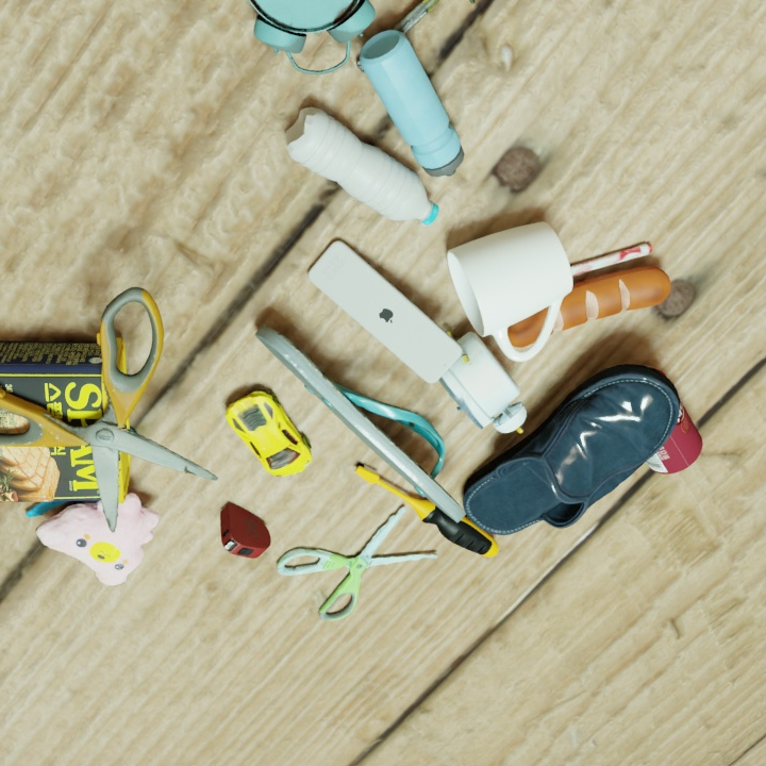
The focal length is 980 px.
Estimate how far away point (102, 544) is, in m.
0.877
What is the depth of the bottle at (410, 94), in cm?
76.6
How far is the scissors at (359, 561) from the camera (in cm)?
103.4
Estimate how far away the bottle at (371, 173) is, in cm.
78.8
